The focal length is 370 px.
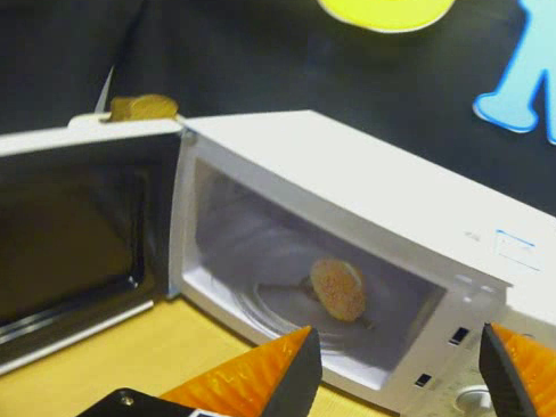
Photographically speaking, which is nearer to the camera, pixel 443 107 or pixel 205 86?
pixel 443 107

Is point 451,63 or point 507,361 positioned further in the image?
point 451,63

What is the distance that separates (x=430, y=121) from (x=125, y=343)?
2.039 feet

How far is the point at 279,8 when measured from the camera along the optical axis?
27.82 inches

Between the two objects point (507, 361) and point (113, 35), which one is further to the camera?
point (113, 35)

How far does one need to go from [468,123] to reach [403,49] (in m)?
0.201

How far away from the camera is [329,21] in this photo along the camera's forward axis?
653mm

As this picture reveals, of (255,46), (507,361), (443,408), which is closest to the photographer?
(507,361)

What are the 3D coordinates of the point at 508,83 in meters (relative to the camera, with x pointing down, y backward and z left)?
(-0.246, -0.505, -0.381)

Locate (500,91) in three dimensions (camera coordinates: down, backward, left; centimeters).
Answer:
(-23.1, -51.7, -37.1)

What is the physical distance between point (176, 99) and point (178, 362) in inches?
28.51

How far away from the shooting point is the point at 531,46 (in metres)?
0.459

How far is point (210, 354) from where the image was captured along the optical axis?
0.393 meters

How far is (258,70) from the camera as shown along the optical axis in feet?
2.554

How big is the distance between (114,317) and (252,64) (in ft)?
2.133

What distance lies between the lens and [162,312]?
0.433 meters

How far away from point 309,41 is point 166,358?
0.678 m

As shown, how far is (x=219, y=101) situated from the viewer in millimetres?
861

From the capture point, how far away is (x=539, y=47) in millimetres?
451

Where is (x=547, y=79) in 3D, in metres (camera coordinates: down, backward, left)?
(-0.253, -0.463, -0.440)

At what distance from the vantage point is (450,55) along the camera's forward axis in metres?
0.548

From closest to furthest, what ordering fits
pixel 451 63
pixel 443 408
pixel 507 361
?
pixel 507 361 → pixel 443 408 → pixel 451 63

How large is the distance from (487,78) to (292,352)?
2.025 ft
